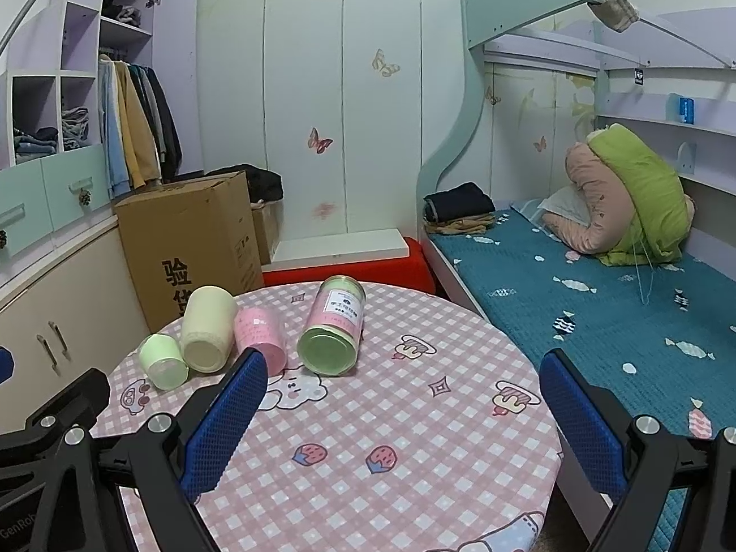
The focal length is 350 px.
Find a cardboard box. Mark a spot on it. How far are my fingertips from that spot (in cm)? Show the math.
Where the fingertips would meet: at (404, 351), depth ≈ 12.9 cm
Cardboard box: at (267, 217), depth ≈ 150.2 cm
Forward = object depth - fingertip depth = 150.2 - 12.9 = 137.3 cm
Right of the fingertips ≈ -61.1 cm
Down from the fingertips ≈ -20.6 cm
Straight-line distance = sqrt(forward^2 + right^2 + down^2) = sqrt(137.3^2 + (-61.1)^2 + (-20.6)^2) = 151.7 cm
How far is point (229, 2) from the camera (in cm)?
126.6
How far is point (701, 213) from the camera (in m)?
1.189
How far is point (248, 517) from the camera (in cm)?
20.7
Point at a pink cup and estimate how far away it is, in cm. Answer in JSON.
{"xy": [258, 327], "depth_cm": 38.0}
